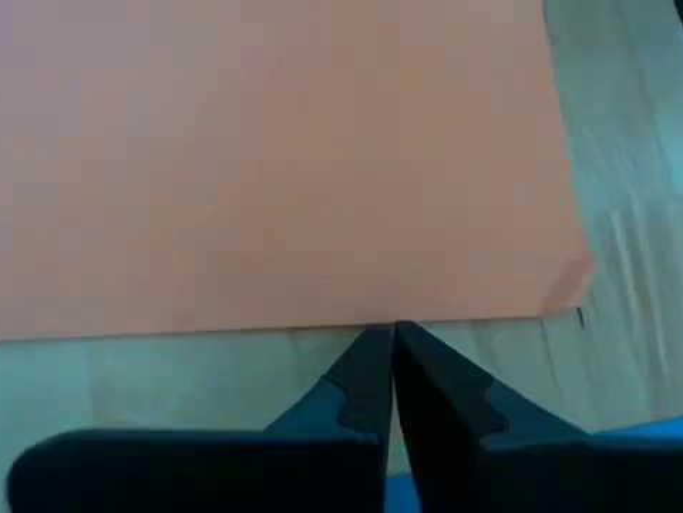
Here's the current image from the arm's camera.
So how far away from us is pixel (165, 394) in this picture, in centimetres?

Close to 10.5 centimetres.

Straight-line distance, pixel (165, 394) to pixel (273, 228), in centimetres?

Close to 4.7 centimetres.

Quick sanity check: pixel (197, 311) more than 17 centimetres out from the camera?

No

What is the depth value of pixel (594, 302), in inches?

Approximately 5.1 inches.

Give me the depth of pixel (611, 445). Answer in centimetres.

3.5 centimetres.

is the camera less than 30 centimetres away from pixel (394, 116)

Yes

